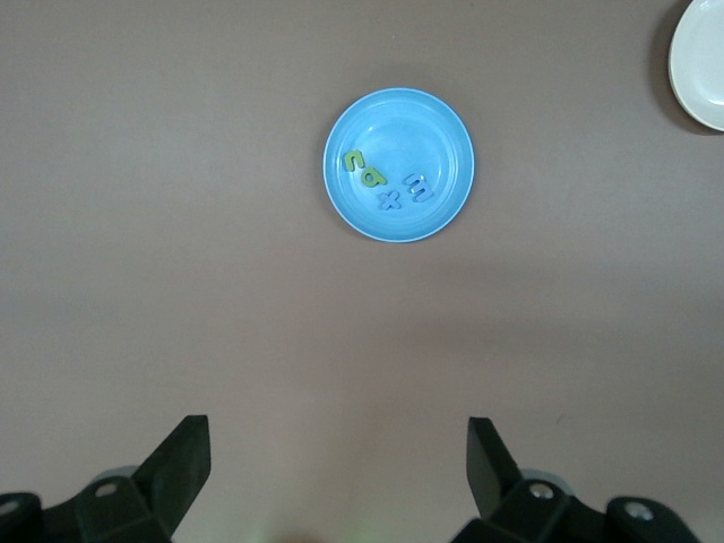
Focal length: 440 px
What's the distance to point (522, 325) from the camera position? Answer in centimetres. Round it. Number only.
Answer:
64
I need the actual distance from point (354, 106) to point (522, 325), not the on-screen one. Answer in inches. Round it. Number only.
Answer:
15
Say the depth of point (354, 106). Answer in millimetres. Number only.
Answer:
569
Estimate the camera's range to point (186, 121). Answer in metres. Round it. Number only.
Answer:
0.58
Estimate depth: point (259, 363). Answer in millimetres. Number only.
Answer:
638
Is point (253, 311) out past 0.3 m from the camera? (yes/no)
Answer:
Yes.
